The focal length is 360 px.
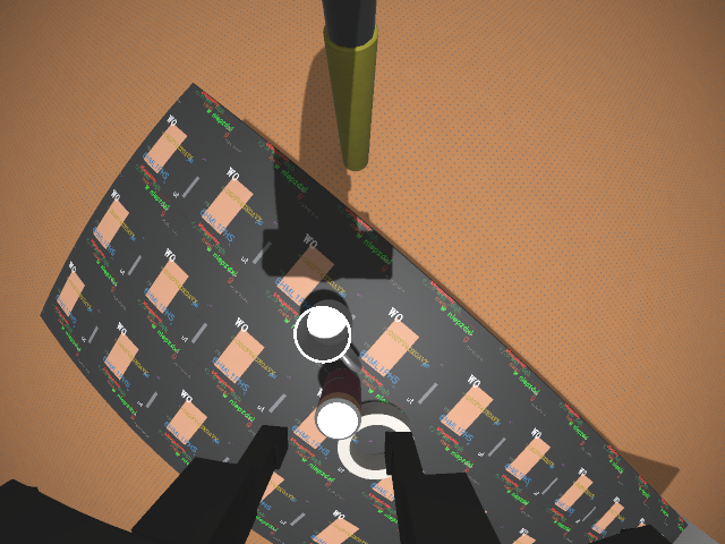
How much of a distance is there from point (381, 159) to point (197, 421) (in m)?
1.007

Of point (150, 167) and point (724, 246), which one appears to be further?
point (724, 246)

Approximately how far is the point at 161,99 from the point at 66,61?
2.705 ft

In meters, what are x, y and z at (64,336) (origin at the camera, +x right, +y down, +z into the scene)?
(-0.563, 0.121, 0.508)

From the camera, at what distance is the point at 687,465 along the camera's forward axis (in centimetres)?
123.4

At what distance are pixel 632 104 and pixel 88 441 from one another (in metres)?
2.994

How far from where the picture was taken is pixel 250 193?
20.07 inches

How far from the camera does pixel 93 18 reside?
1.202m

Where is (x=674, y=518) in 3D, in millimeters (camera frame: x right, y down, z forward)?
(810, 640, 520)

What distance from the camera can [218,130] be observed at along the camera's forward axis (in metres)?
0.509

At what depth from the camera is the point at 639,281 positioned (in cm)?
122.5

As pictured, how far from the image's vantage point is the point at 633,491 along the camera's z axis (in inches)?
20.37

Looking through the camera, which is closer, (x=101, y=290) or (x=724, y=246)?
(x=101, y=290)

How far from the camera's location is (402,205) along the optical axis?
121.7cm

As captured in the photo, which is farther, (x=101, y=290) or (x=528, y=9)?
(x=528, y=9)

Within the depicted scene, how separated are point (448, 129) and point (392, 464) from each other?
4.215 ft

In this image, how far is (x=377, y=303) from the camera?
0.512 metres
